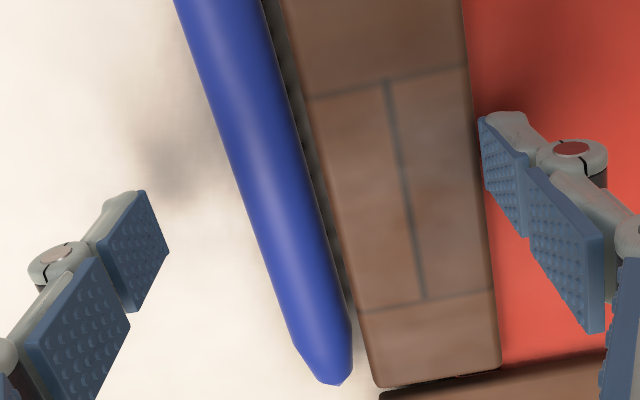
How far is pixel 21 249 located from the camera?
214mm

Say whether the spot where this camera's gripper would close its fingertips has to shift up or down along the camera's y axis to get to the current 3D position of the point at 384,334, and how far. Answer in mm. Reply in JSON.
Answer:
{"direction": "down", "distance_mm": 47}

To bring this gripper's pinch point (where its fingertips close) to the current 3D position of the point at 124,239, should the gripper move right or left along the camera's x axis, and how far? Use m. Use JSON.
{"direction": "left", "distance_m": 0.054}

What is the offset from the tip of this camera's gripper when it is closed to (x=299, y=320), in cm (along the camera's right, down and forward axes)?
(-0.6, 4.1, 3.2)

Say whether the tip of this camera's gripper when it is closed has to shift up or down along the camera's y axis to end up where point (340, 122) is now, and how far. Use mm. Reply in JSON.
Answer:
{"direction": "up", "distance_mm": 25}

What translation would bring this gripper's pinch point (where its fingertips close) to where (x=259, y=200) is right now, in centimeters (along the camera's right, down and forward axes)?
(-1.8, -0.2, 1.0)

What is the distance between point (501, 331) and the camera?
21.8 cm

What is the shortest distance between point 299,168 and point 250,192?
17 millimetres

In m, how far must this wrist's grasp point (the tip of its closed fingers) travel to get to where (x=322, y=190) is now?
0.033

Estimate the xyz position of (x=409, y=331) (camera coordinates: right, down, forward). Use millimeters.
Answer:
(32, 48, 207)

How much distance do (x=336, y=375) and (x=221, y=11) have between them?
13.9 cm

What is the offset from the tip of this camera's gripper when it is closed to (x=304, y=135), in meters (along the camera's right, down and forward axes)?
(-0.004, -0.024, 0.023)

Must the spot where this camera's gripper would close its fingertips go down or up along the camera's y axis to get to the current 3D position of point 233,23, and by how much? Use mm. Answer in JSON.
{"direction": "up", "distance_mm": 50}

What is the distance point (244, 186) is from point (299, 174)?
0.059 ft

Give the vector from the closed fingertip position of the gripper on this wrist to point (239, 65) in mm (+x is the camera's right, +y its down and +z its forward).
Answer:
(-21, -40, -11)

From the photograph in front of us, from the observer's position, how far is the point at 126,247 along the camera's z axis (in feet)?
0.539

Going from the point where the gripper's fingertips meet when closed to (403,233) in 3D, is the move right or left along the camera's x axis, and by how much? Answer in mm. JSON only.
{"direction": "right", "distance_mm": 29}

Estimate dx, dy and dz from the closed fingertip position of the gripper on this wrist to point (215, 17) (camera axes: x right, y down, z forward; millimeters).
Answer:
(-27, -51, -17)

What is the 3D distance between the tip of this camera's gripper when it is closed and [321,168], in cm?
1.5

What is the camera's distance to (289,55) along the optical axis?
7.22 inches
